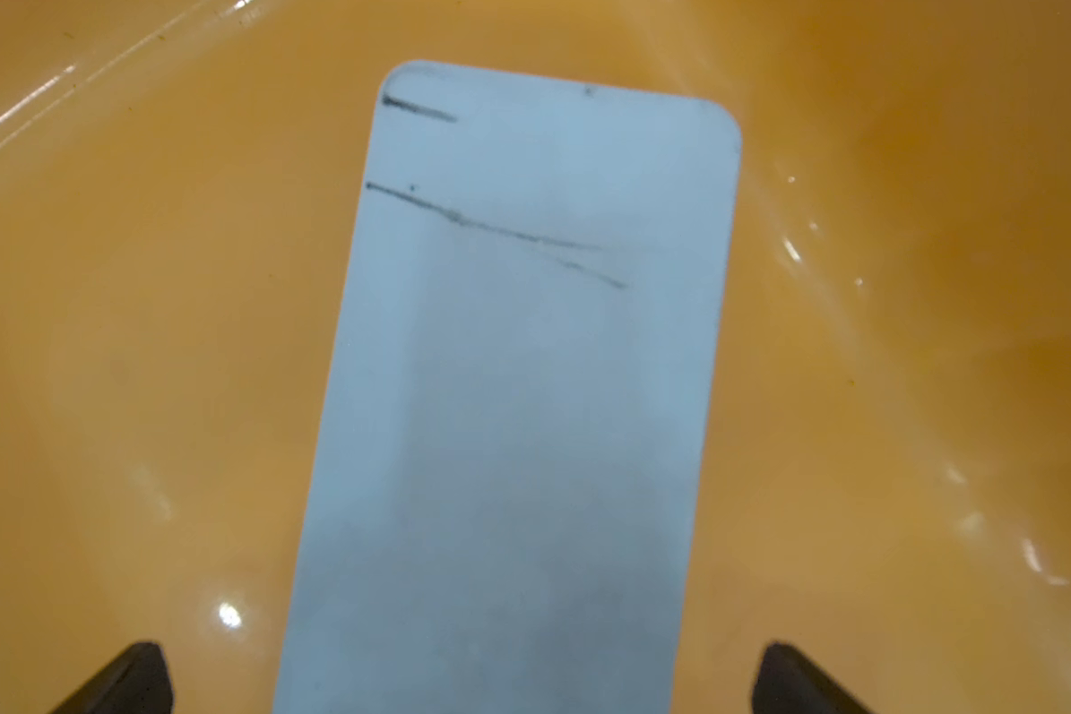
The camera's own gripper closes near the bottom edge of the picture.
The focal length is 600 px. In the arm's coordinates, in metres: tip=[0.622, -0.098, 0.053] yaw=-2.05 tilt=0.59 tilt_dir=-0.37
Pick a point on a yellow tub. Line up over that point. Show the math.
Yellow tub: at (2, 73)
Going straight down, the gripper lands at: (476, 633)
Offset right in the picture: about -0.100 m
Offset up in the picture: about 0.105 m
Picture right, in the arm's axes = (cos(yaw), sin(yaw)) = (cos(-2.05), sin(-2.05)) = (-0.461, -0.887)
Picture up, in the arm's axes = (-sin(yaw), cos(yaw)) = (0.887, -0.461)
Move = offset right * picture right + offset up * picture up = -0.100 * (-0.461, -0.887) + 0.105 * (0.887, -0.461) = (0.139, 0.040) m
Goal = tip + move = (0.622, -0.098) + (0.139, 0.040) = (0.761, -0.058) m
Distance to move = sqrt(0.139^2 + 0.040^2) = 0.145 m
Lined up already (within 0.02 m)? 0.145 >= 0.02, so no
